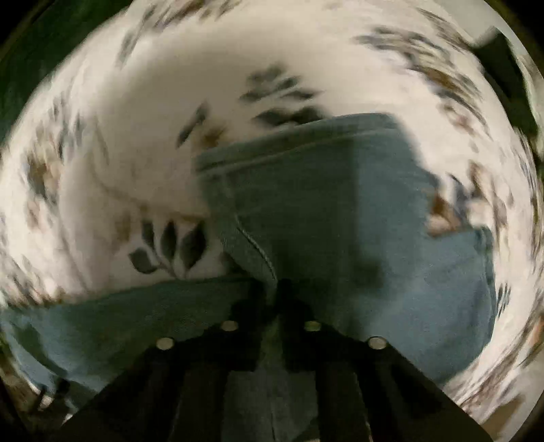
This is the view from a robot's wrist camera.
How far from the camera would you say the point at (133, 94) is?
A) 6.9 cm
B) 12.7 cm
B
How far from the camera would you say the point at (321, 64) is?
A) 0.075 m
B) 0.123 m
B
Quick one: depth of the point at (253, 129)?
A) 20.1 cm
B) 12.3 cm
B
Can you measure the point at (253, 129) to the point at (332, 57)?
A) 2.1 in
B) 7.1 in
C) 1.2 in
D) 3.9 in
D
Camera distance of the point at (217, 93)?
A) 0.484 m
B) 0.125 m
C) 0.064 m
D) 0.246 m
B
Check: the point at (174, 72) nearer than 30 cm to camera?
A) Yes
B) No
A
